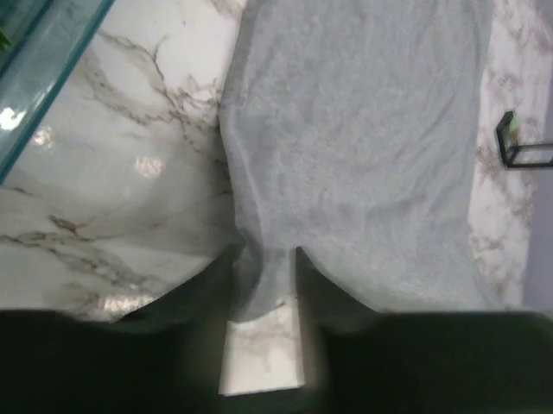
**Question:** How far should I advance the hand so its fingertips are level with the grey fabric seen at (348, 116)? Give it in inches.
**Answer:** ~7.5 inches

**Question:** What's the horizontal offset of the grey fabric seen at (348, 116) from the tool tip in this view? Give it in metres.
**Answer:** 0.072 metres right

